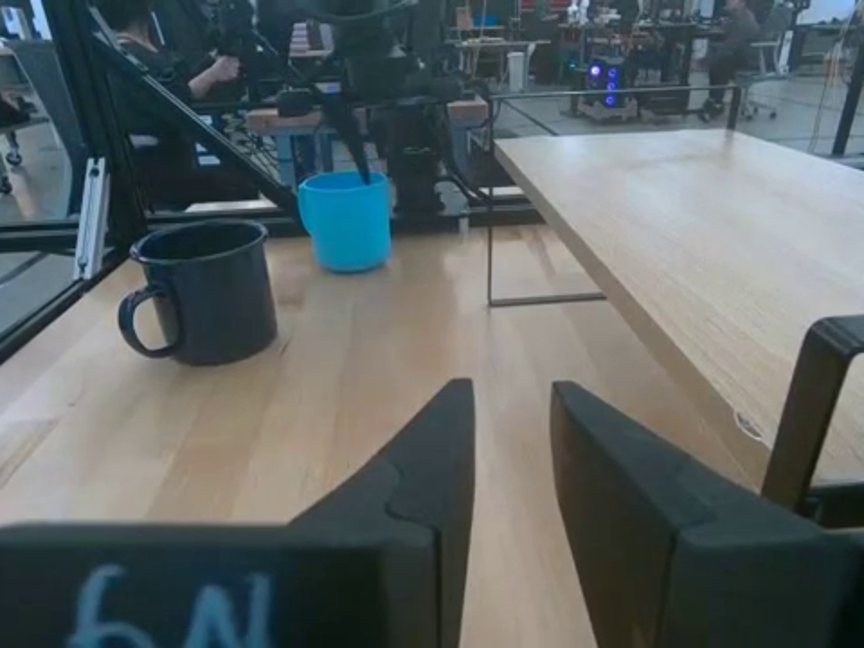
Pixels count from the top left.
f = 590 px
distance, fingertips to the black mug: 37.2 cm
